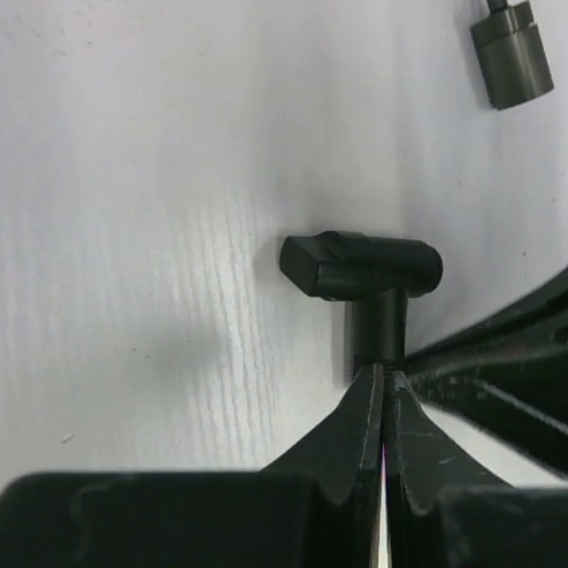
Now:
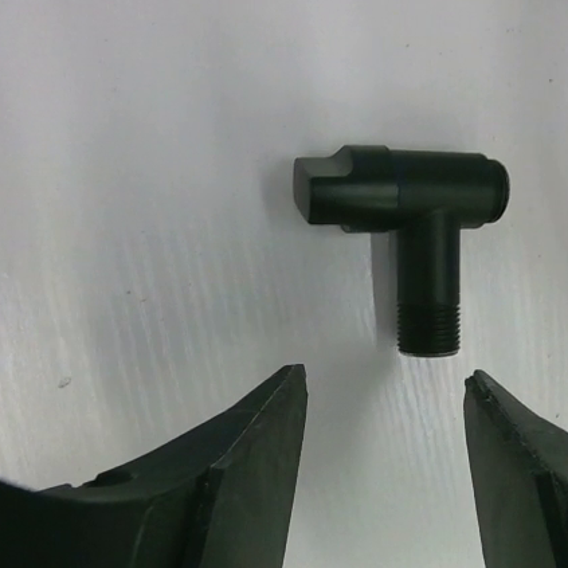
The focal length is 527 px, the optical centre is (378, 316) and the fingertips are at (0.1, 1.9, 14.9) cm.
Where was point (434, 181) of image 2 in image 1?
[395, 264]
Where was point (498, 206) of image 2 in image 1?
[434, 281]
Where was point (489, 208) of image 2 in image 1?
[428, 283]
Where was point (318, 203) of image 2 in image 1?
[320, 281]
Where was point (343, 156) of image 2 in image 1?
[330, 240]
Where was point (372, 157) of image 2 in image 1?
[355, 244]
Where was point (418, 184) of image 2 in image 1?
[385, 266]
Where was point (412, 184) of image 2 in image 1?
[382, 266]
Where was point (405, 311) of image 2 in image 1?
[359, 361]
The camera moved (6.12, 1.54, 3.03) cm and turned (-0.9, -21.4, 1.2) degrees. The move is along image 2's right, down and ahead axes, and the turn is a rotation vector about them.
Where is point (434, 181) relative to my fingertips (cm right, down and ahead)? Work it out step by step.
In image 1: (395, 264)
Lens distortion: small
Corrected for the turn = (395, 264) rotated by (0.9, 21.4, -1.2) degrees = (603, 248)
Parallax in x = 603 - 434 = 169 px
Pixels from centre = 603 - 378 = 225 px
Depth = (focal length * move right - pixels from centre * move ahead) / parallax = (527 * 6.12 - 225 * 3.03) / 169 = (3225.24 - 681.75) / 169 = 2543.49 / 169 = 15.1 cm
Right of the camera = (x - centre x) * depth / focal length = (434 - 378) * 15.1 / 527 = 1.6 cm
Down from the camera = (y - centre y) * depth / focal length = (181 - 316) * 15.1 / 527 = -3.9 cm
Offset = (right, down, depth) - fingertips = (1.6, -3.9, 15.1) - (0.1, 1.9, 14.9) = (1.5, -5.8, 0.2) cm
Between the fingers? no
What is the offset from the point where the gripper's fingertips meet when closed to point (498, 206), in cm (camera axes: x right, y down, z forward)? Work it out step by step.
In image 1: (434, 281)
Lens distortion: small
Corrected for the turn = (434, 281) rotated by (0.9, 21.4, -1.2) degrees = (651, 264)
Parallax in x = 651 - 498 = 153 px
Pixels from centre = 651 - 378 = 273 px
Depth = (focal length * move right - pixels from centre * move ahead) / parallax = (527 * 6.12 - 273 * 3.03) / 153 = (3225.24 - 827.19) / 153 = 2398.05 / 153 = 15.7 cm
Right of the camera = (x - centre x) * depth / focal length = (498 - 378) * 15.7 / 527 = 3.6 cm
Down from the camera = (y - centre y) * depth / focal length = (206 - 316) * 15.7 / 527 = -3.3 cm
Offset = (right, down, depth) - fingertips = (3.6, -3.3, 15.7) - (0.1, 1.9, 14.9) = (3.5, -5.2, 0.8) cm
Between the fingers? no
